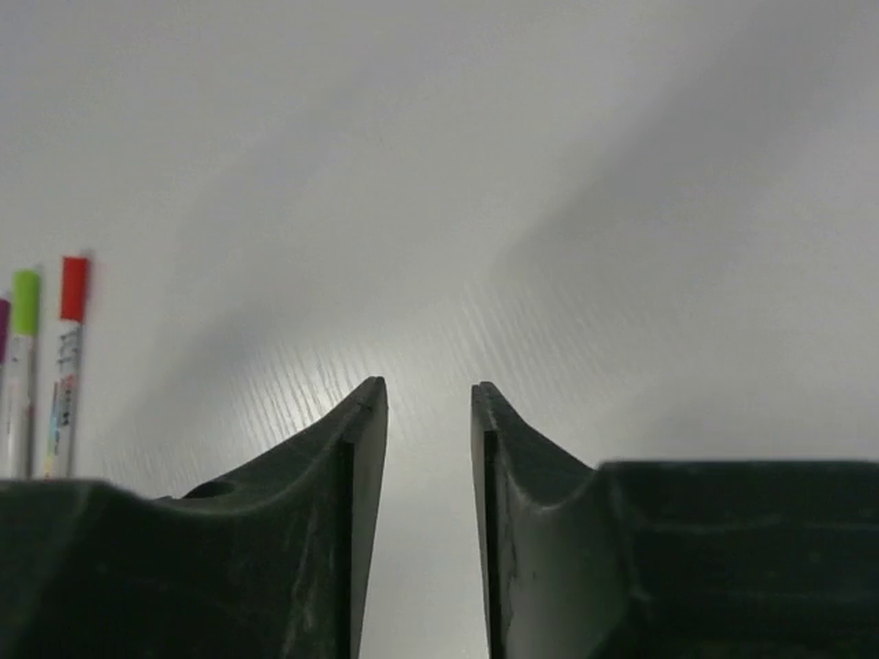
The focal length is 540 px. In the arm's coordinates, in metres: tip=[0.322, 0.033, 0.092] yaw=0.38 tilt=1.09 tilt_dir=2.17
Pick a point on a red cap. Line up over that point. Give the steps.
Red cap: at (74, 273)
Spot straight below the gripper: (518, 396)
Gap right in the picture ~ -0.271 m
Gap up in the picture ~ 0.074 m
Picture right, in the arm's axes = (cos(yaw), sin(yaw)) = (cos(0.38), sin(0.38)) = (0.929, 0.371)
Picture up, in the arm's axes = (-sin(yaw), cos(yaw)) = (-0.371, 0.929)
Move = gap right * picture right + gap up * picture up = -0.271 * (0.929, 0.371) + 0.074 * (-0.371, 0.929) = (-0.279, -0.032) m
New position = tip + move = (0.322, 0.033) + (-0.279, -0.032) = (0.043, 0.001) m
Distance to move = sqrt((-0.279)**2 + (-0.032)**2) = 0.281 m
Lined up already (within 0.02 m)? 0.281 >= 0.02, so no
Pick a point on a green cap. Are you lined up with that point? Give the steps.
Green cap: at (25, 280)
Spot straight below the gripper: (518, 396)
Gap right in the picture ~ -0.317 m
Gap up in the picture ~ 0.074 m
Picture right, in the arm's axes = (cos(yaw), sin(yaw)) = (cos(0.38), sin(0.38)) = (0.929, 0.371)
Picture up, in the arm's axes = (-sin(yaw), cos(yaw)) = (-0.371, 0.929)
Move = gap right * picture right + gap up * picture up = -0.317 * (0.929, 0.371) + 0.074 * (-0.371, 0.929) = (-0.322, -0.049) m
New position = tip + move = (0.322, 0.033) + (-0.322, -0.049) = (0.000, -0.016) m
Distance to move = sqrt((-0.322)**2 + (-0.049)**2) = 0.326 m
Lined up (within 0.02 m)? 0.326 >= 0.02, so no
